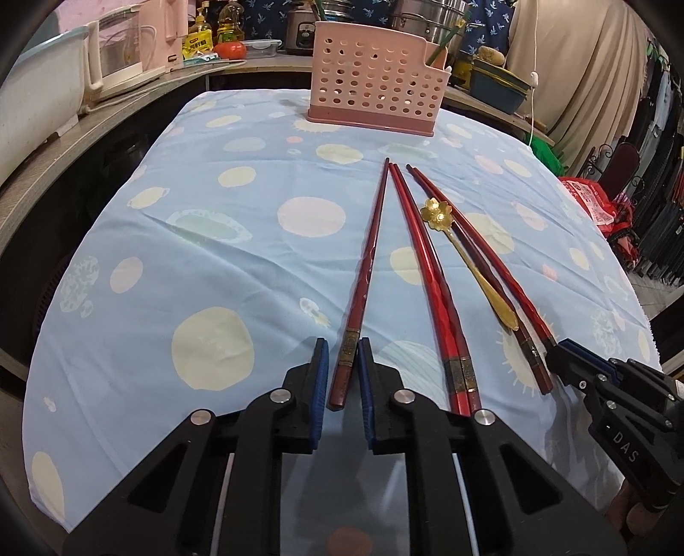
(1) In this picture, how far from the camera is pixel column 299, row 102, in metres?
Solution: 0.363
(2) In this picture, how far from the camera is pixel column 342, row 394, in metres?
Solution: 0.111
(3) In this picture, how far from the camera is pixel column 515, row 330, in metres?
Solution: 0.143
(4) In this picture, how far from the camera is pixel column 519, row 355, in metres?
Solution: 0.134
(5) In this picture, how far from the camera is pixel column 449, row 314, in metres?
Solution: 0.144
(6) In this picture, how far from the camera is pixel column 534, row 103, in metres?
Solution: 0.789
